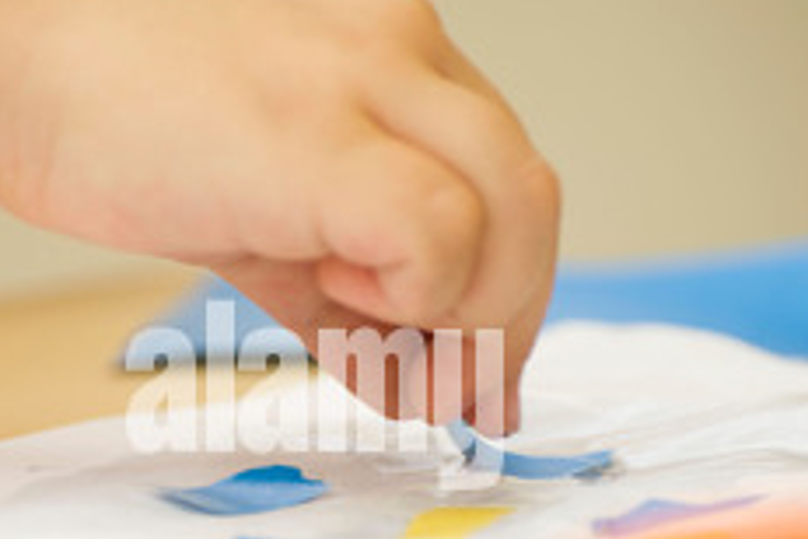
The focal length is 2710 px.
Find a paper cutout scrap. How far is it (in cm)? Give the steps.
Location: (522, 460)
Opposite edges: (456, 446), (603, 470)
Size in the image = √((603 − 456)² + (470 − 446)²) = 149 px
Physical size ≈ 2.3 cm
Depth = focal length × physical size ÷ size in the image = 2710 × 2.3 ÷ 149 = 41.8 cm
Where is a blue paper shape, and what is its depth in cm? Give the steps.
Location: (211, 330)
Opposite edges: (131, 337), (299, 337)
Size in the image = 299 − 131 = 168 px
Physical size ≈ 3.5 cm
Depth = focal length × physical size ÷ size in the image = 2710 × 3.5 ÷ 168 = 56.5 cm
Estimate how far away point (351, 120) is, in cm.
36.9
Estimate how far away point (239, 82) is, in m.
0.373
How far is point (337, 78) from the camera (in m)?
0.373
